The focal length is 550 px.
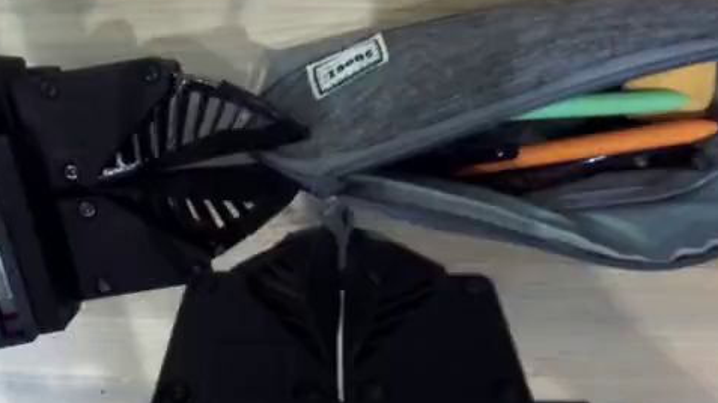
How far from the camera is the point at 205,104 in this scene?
0.203 meters

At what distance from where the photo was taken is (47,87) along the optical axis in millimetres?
185

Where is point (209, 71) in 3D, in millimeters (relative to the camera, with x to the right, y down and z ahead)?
(-80, -69, 290)

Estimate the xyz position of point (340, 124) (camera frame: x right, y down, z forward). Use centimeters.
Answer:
(-0.7, -3.1, 22.0)

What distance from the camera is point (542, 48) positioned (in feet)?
0.657

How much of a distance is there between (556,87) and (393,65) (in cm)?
6.5

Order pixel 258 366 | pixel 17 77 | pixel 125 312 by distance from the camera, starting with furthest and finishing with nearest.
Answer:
pixel 125 312
pixel 17 77
pixel 258 366

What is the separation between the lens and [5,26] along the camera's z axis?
0.940 feet

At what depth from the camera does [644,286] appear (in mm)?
320

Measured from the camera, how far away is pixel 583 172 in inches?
10.22

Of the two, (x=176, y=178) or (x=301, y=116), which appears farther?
(x=301, y=116)

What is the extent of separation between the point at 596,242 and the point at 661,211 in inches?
1.62

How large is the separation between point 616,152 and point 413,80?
103mm

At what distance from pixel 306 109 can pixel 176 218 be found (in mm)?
71

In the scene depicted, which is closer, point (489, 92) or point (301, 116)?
point (489, 92)

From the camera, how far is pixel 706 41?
0.648 ft

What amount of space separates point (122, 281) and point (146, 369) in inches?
6.88

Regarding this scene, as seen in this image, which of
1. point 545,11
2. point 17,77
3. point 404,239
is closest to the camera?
point 17,77

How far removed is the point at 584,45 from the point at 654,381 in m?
0.239

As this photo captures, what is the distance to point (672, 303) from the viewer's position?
322 mm

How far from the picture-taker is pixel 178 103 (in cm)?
19.8

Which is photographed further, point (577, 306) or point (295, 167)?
point (577, 306)

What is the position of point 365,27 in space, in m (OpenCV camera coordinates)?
(0.003, -0.089, 0.281)
